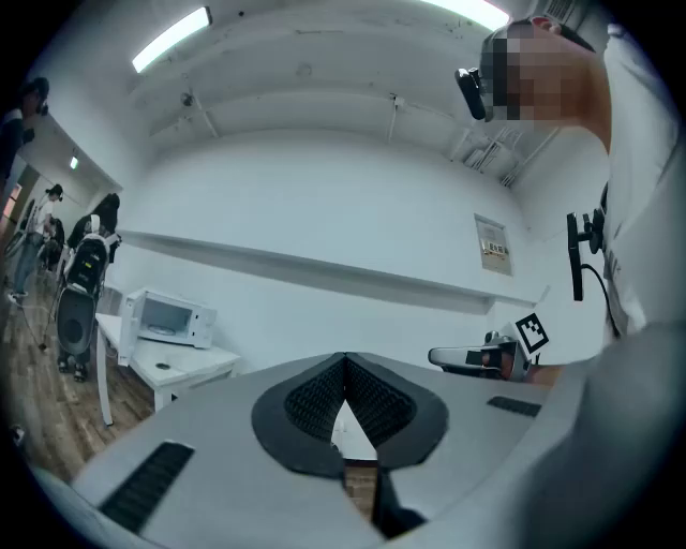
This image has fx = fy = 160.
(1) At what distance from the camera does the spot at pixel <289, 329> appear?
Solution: About 105.6 centimetres.
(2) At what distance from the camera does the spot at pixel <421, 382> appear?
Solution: About 6.7 centimetres.
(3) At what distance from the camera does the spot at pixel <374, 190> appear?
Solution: About 120.9 centimetres.
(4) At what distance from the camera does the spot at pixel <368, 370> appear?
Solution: About 8.2 centimetres.
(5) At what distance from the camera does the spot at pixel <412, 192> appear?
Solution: About 122.0 centimetres.
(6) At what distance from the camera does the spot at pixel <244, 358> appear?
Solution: About 99.1 centimetres.
